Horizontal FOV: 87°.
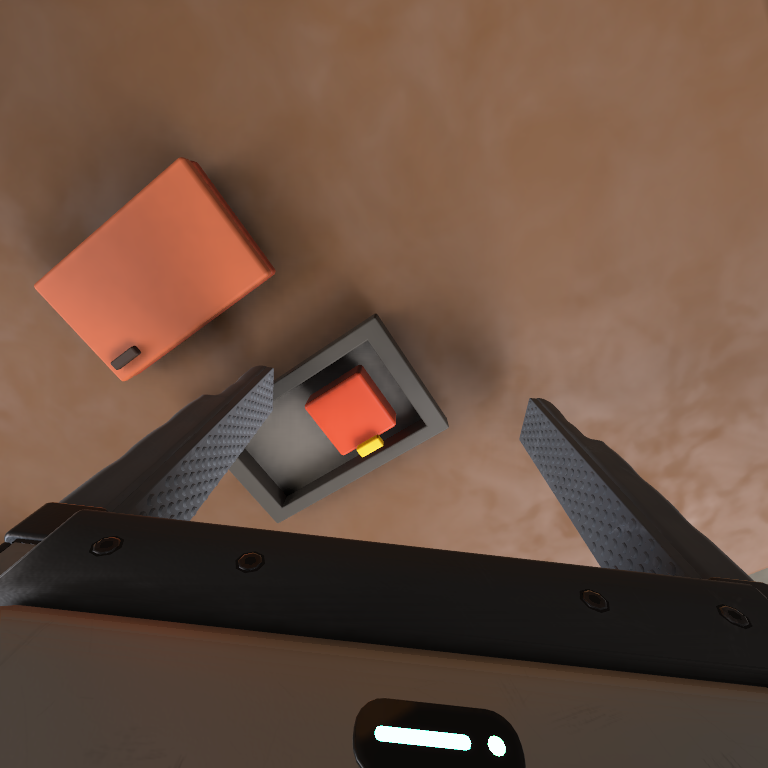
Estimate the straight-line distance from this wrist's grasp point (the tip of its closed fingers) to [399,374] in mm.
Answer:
15

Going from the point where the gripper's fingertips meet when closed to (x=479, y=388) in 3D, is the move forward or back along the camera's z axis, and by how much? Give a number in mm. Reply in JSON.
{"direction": "forward", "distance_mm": 21}

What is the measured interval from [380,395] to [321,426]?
1.40 inches

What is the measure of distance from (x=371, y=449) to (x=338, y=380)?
0.133 ft

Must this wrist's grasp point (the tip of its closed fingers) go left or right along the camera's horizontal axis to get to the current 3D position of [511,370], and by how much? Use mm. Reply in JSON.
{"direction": "right", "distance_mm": 63}

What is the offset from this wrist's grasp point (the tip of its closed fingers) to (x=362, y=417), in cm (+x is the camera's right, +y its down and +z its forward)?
(-1.9, 0.7, 0.5)

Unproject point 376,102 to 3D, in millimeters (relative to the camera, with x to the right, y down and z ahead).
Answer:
(-3, -127, 183)

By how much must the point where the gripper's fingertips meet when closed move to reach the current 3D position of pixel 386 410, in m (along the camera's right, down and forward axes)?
(-0.006, 0.004, 0.005)

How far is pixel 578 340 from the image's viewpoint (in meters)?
0.22

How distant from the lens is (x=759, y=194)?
190 millimetres

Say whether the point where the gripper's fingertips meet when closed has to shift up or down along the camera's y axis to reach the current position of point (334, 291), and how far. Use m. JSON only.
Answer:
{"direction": "up", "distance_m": 0.059}

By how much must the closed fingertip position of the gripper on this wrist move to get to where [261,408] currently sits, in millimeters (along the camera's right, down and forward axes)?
(-64, 1, -21)

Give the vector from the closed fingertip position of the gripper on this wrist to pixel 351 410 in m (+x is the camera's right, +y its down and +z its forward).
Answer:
(-0.025, 0.004, 0.004)

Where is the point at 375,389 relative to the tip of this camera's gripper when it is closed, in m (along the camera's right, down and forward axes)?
(-0.012, -0.007, 0.007)

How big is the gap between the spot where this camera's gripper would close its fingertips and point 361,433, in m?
0.03

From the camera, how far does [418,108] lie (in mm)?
183

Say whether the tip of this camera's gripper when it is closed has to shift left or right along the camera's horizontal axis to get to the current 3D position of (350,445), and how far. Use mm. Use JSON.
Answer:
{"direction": "left", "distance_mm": 26}

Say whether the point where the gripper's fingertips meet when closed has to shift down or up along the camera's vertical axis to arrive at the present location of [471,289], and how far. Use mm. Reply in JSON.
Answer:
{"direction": "up", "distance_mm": 59}

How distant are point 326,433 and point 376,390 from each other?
0.116 ft

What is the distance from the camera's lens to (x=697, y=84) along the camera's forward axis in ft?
0.58
